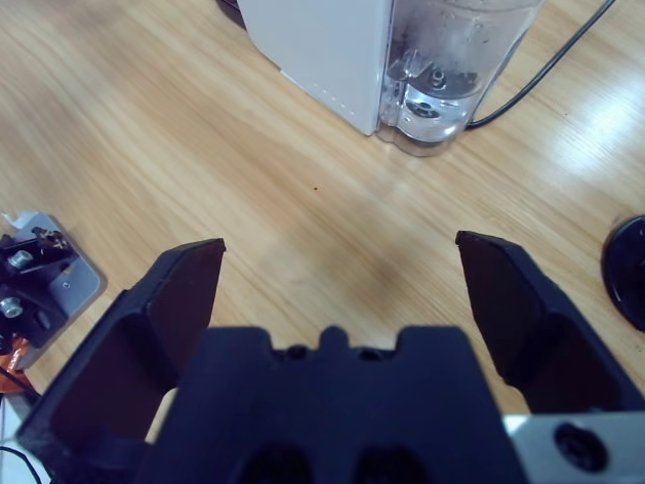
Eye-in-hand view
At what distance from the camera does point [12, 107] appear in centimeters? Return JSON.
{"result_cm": 35.6}
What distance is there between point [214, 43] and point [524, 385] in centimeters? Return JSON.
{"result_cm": 42.0}
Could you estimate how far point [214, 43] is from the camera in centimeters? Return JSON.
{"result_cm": 35.5}
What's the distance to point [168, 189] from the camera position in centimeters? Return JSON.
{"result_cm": 30.7}
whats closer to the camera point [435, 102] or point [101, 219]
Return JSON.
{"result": "point [435, 102]"}
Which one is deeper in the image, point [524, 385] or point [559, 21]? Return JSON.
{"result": "point [559, 21]"}
